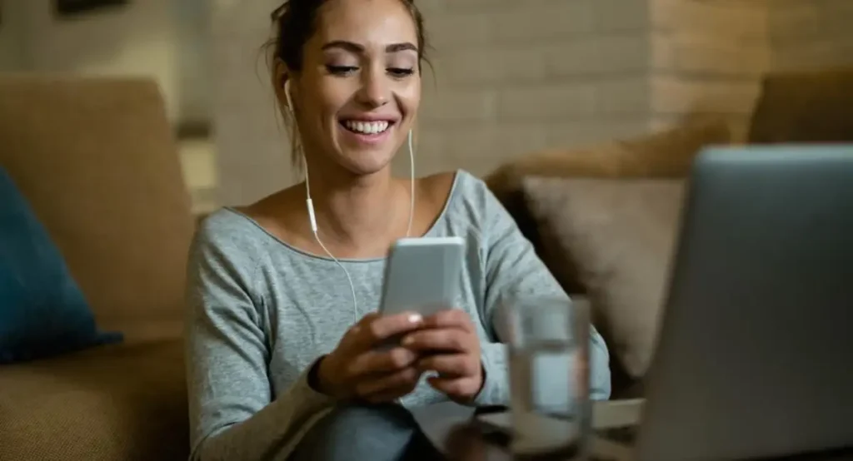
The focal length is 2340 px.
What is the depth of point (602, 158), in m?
2.939
